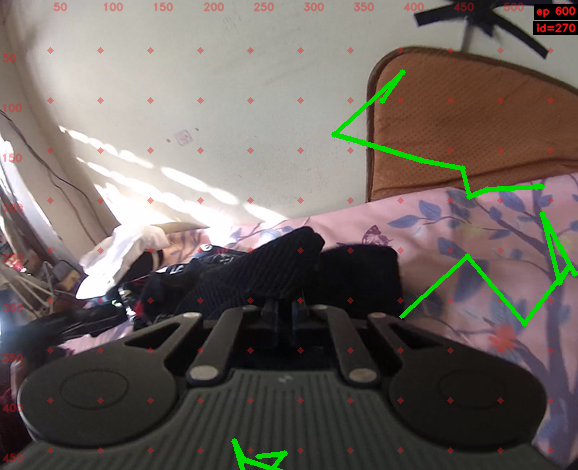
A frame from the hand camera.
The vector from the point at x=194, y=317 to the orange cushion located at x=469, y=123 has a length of 34 centimetres.
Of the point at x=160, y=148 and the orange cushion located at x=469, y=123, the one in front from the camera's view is the orange cushion located at x=469, y=123.
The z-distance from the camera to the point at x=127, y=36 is 30 centimetres.
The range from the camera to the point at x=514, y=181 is 24 centimetres.
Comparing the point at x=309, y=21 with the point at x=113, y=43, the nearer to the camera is the point at x=309, y=21.
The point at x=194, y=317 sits 8 centimetres from the camera.
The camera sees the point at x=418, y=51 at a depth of 23 centimetres.
